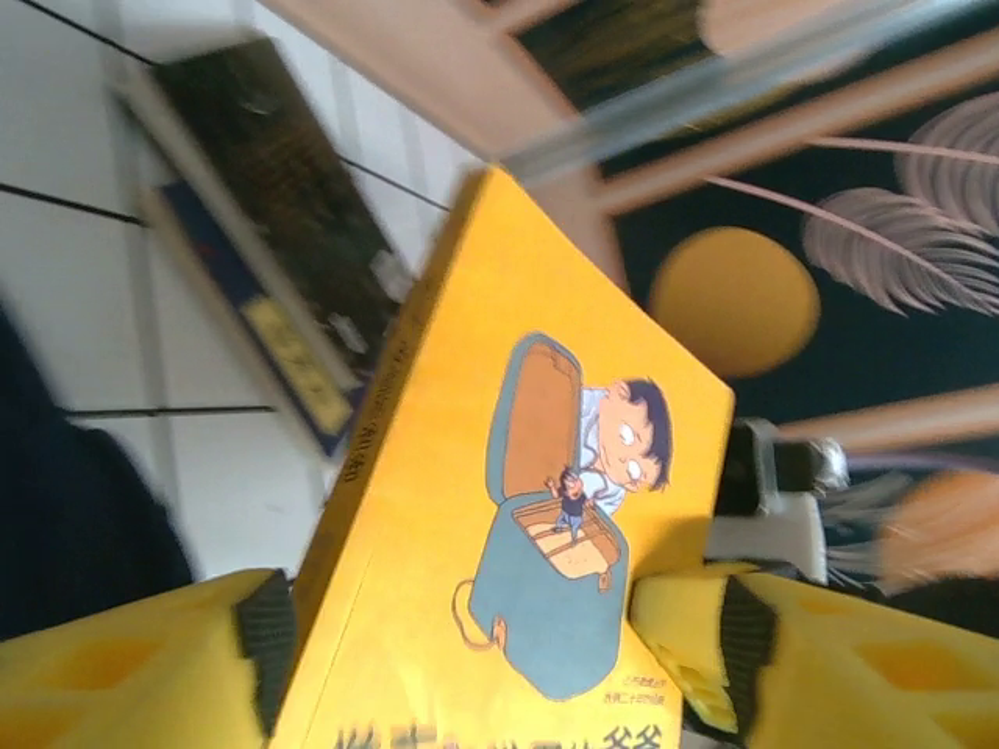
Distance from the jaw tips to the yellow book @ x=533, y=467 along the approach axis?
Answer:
7 cm
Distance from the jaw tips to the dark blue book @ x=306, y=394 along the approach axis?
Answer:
27 cm
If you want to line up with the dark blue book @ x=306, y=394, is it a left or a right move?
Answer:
left
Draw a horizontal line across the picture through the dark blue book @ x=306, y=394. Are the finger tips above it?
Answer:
no
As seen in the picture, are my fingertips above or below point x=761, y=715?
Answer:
above
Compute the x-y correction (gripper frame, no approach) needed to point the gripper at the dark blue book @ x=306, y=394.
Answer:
left: 12 cm / down: 11 cm
